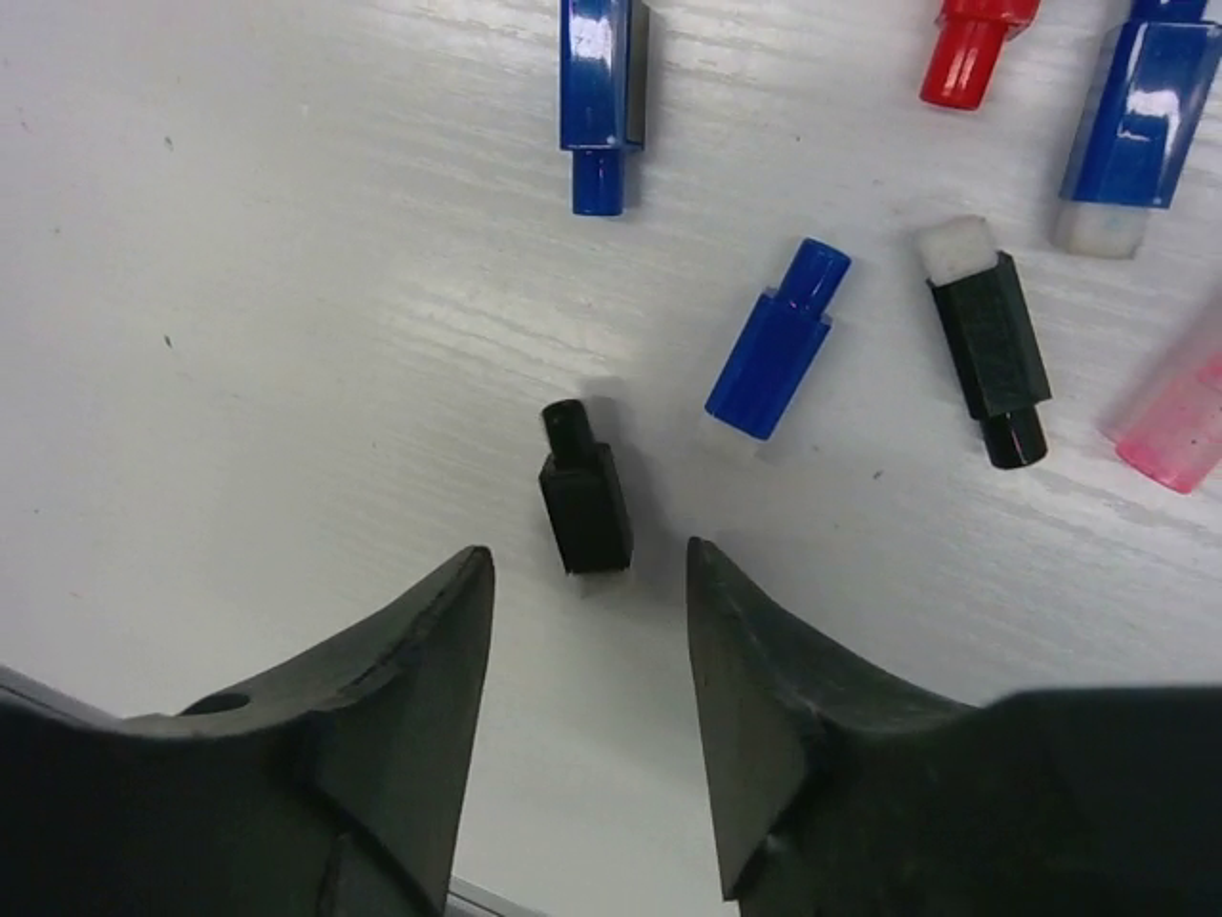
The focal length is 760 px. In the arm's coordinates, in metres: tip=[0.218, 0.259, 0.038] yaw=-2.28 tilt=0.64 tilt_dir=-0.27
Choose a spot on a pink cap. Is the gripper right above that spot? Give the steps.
Pink cap: at (1169, 438)
Where the gripper would land: (588, 561)
Gap right in the picture ≈ 0.095 m
Gap up in the picture ≈ 0.031 m
Picture right, in the arm's axes = (cos(yaw), sin(yaw)) = (cos(-2.28), sin(-2.28)) = (-0.651, -0.759)
Picture up, in the arm's axes = (-sin(yaw), cos(yaw)) = (0.759, -0.651)
Move = gap right × picture right + gap up × picture up = 0.095 × (-0.651, -0.759) + 0.031 × (0.759, -0.651) = (-0.038, -0.092) m
New position = tip + move = (0.218, 0.259) + (-0.038, -0.092) = (0.180, 0.167) m
Length of the move = √((-0.038)² + (-0.092)²) = 0.100 m
Lined up (within 0.02 m)? 0.100 ≥ 0.02, so no
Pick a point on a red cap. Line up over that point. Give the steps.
Red cap: at (951, 65)
Where the gripper would land: (588, 561)
Gap right in the picture ≈ 0.057 m
Gap up in the picture ≈ 0.084 m
Picture right, in the arm's axes = (cos(yaw), sin(yaw)) = (cos(-2.28), sin(-2.28)) = (-0.651, -0.759)
Picture up, in the arm's axes = (-sin(yaw), cos(yaw)) = (0.759, -0.651)
Move = gap right × picture right + gap up × picture up = 0.057 × (-0.651, -0.759) + 0.084 × (0.759, -0.651) = (0.027, -0.098) m
New position = tip + move = (0.218, 0.259) + (0.027, -0.098) = (0.245, 0.161) m
Length of the move = √(0.027² + (-0.098)²) = 0.102 m
Lined up before moving (within 0.02 m)? 0.102 ≥ 0.02, so no
